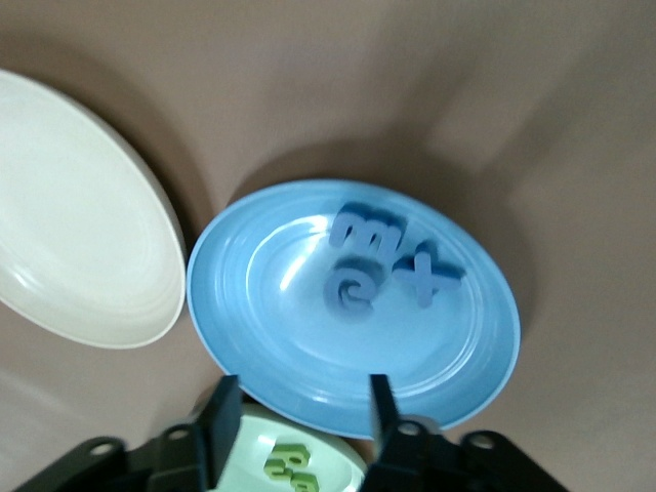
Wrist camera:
Along the camera's viewing axis, the blue plate located at 267,308 is 26.7 cm out.
The distance from the camera to the point at 522,257 is 21.3 cm.
The camera's distance to the cream plate located at 72,236 comes out to 28.3 cm.
In camera coordinates, the point at 38,412 has a depth of 46.4 cm.
The range from the camera to the point at 470,127 is 18.4 cm.
The point at 67,95 appears at a camera distance of 22.2 cm.
In this image, the depth of the point at 603,344 is roughly 23.2 cm.
